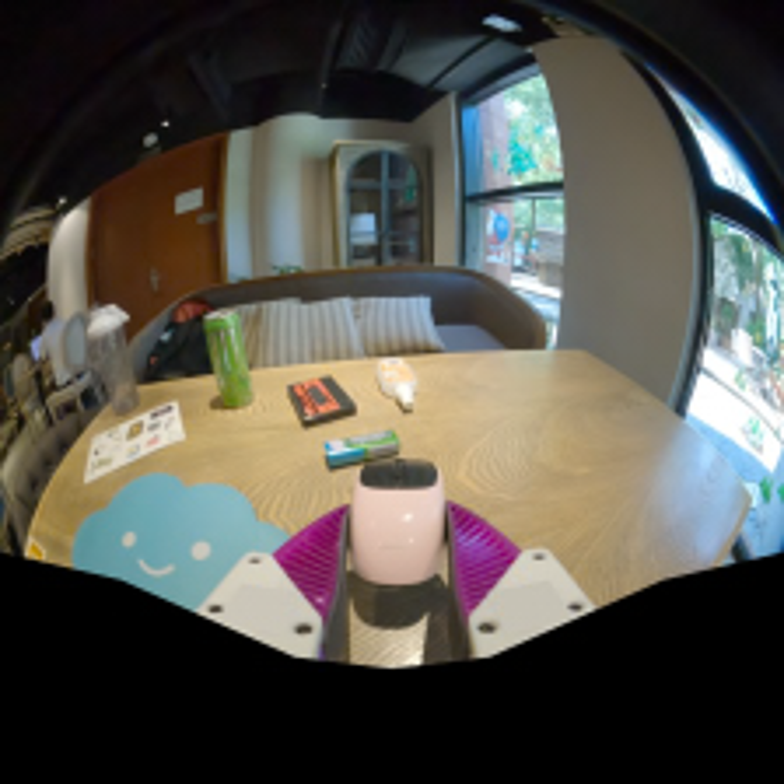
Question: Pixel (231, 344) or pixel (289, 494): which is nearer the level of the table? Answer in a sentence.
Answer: The one that's lower is pixel (289, 494).

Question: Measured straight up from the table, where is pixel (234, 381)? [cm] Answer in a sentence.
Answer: Relative to the table, the height of pixel (234, 381) is 4.7 cm.

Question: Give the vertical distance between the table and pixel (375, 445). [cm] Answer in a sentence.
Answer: Relative to the table, the height of pixel (375, 445) is 1.9 cm.

